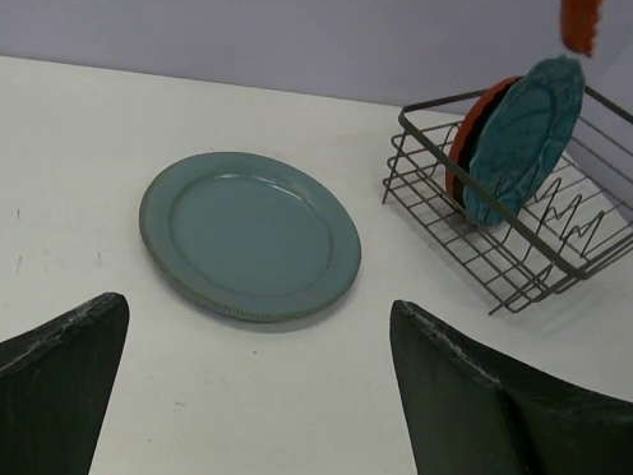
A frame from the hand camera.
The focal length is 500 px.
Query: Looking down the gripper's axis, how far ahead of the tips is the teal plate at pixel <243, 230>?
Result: Around 25.0 centimeters
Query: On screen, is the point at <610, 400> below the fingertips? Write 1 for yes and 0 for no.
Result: 1
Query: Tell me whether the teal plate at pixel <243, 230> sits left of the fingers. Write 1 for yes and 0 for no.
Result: 1
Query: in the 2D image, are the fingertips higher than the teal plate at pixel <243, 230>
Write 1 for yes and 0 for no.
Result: 0
